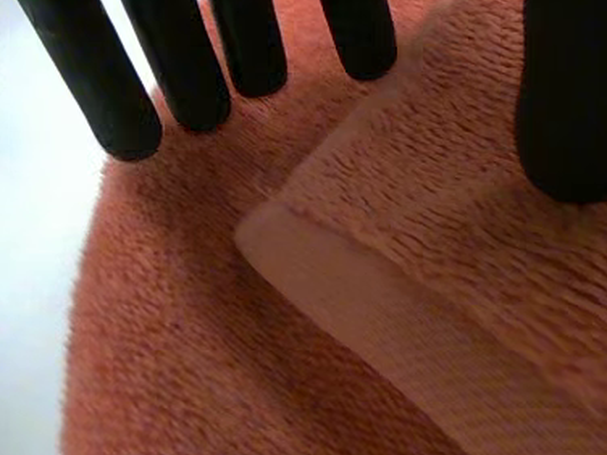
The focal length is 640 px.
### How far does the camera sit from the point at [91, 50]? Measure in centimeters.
11.2

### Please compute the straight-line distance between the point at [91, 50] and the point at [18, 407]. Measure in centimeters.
10.9

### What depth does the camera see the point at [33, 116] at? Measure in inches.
11.9

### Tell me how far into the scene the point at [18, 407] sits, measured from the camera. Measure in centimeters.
17.5

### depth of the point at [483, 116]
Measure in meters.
0.123

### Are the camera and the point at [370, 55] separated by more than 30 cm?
No

